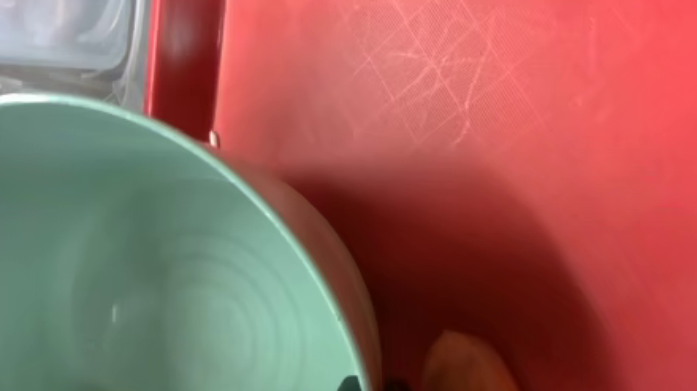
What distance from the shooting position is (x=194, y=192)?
13.4cm

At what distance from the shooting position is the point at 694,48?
0.281 ft

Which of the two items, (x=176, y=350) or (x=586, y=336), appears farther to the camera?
(x=176, y=350)

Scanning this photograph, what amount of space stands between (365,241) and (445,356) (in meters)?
0.04

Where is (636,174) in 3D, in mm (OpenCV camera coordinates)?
(53, -4, 92)

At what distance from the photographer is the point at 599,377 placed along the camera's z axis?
9.7cm

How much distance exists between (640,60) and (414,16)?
0.05 meters

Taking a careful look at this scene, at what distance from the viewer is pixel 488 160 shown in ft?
0.36

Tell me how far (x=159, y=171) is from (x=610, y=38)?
0.347ft

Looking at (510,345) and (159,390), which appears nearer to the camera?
(510,345)

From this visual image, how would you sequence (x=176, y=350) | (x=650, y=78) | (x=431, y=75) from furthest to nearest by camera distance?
(x=176, y=350) → (x=431, y=75) → (x=650, y=78)

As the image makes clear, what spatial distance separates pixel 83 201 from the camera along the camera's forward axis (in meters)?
0.13

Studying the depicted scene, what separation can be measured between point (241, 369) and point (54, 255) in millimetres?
57

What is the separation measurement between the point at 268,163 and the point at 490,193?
0.222 feet

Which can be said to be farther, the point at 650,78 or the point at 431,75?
the point at 431,75

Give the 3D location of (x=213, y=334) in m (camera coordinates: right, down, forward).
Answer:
(-0.036, 0.038, 0.139)

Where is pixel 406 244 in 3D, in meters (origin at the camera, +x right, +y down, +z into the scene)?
(0.014, 0.012, 0.123)

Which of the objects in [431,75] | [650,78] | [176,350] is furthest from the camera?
[176,350]

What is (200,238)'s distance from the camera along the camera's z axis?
0.448 ft

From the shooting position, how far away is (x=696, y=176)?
0.09m

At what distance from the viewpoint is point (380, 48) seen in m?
0.12

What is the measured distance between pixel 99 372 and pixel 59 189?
5.3cm

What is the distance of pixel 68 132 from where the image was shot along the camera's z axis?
112 millimetres
